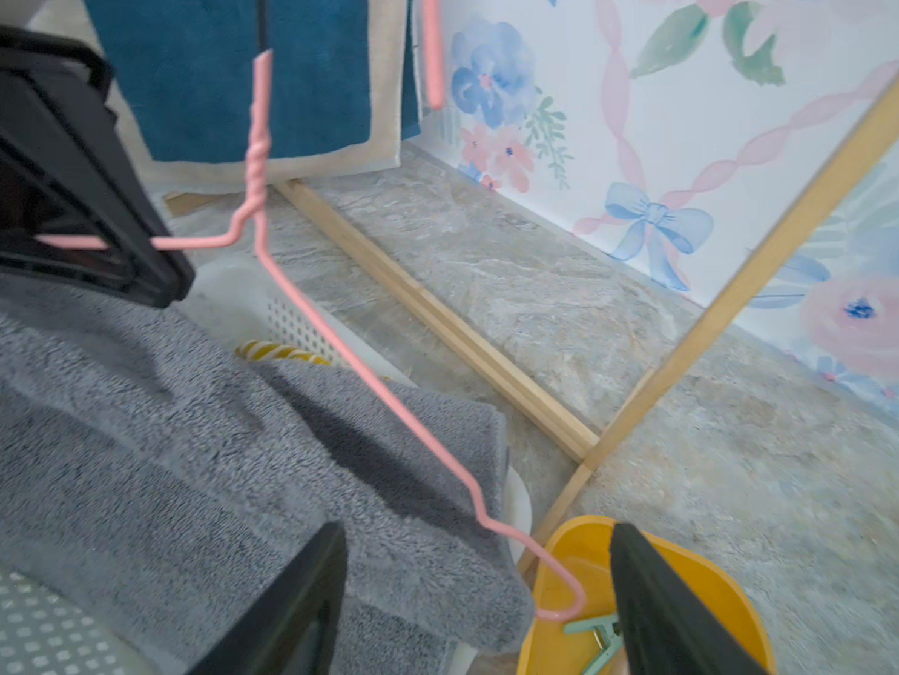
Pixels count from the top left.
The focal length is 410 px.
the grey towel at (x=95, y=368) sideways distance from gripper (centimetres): left: 19.5
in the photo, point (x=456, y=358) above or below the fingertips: above
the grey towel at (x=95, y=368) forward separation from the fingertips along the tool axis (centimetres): 10.5
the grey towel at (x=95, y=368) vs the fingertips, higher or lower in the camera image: higher
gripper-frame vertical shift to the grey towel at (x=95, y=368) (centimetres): down: 2.6
